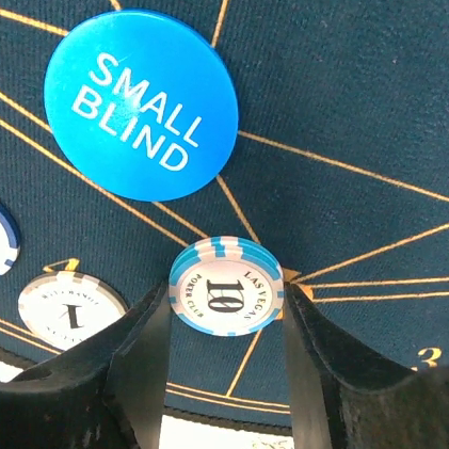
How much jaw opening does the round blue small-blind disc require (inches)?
1.9

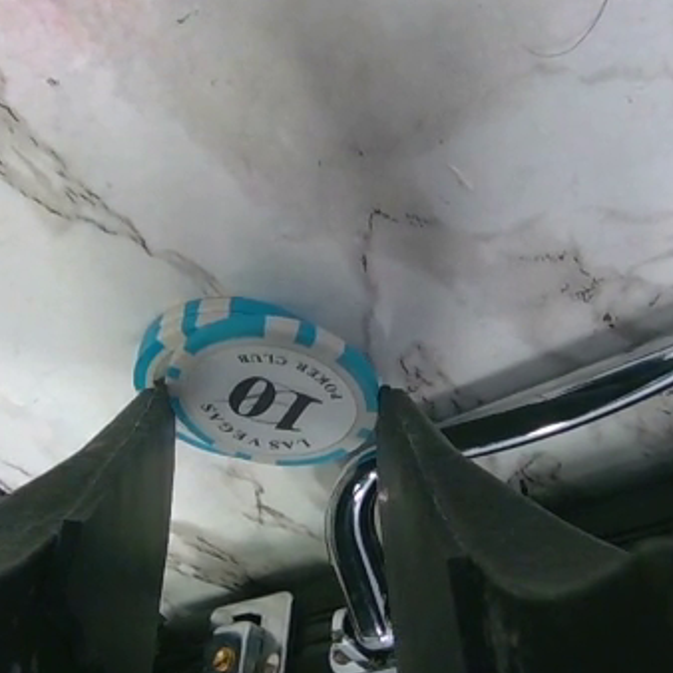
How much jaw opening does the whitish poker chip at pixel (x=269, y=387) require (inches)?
1.5

